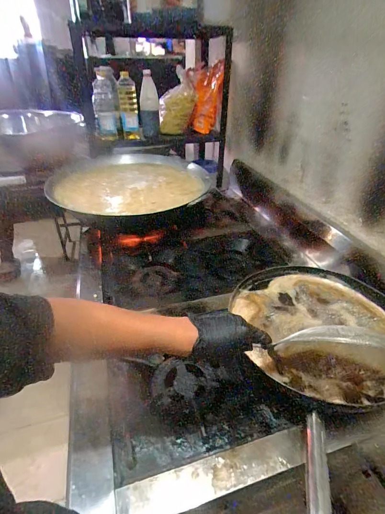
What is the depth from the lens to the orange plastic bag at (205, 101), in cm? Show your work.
Edges: (205, 66), (205, 135)
Actual span parallel to the image plane ≈ 34.6 cm
Span in the image = 135 - 66 = 69 px
Focal length ≈ 280 px
Depth = focal length × actual span / span in the image = 280 × 34.6 / 69 = 140.4 cm
